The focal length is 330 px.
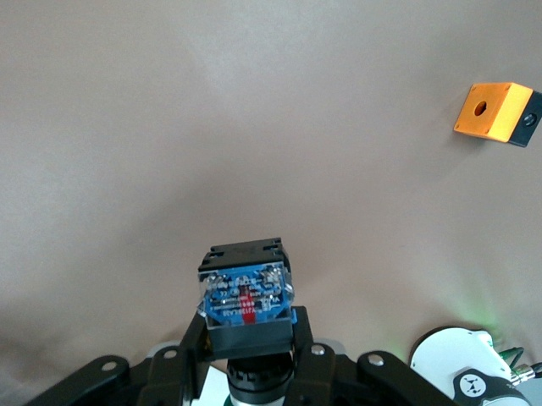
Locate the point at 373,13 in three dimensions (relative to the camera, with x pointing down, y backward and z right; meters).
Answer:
(-0.258, -0.440, 0.136)

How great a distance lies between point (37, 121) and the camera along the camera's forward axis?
438 millimetres

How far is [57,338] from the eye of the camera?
55.1cm

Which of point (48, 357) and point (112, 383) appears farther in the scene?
point (48, 357)

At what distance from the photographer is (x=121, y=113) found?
447mm

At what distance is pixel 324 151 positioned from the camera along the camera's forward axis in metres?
0.497

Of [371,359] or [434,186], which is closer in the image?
[371,359]

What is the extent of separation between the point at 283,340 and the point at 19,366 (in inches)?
25.78

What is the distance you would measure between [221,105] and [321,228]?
9.77 inches

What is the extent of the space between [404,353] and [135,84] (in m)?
0.678

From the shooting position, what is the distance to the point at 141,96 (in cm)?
44.3

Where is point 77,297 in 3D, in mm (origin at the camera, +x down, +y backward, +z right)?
(152, -531, -319)

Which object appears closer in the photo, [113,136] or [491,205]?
[113,136]

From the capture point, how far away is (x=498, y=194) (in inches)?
21.89

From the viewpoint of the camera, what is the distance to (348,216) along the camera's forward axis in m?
0.537

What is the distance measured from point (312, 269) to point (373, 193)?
0.536ft

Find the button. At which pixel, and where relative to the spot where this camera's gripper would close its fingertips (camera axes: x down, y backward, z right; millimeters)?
(494, 112), offset (-184, -272, 309)

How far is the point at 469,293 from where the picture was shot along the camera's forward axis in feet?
2.041
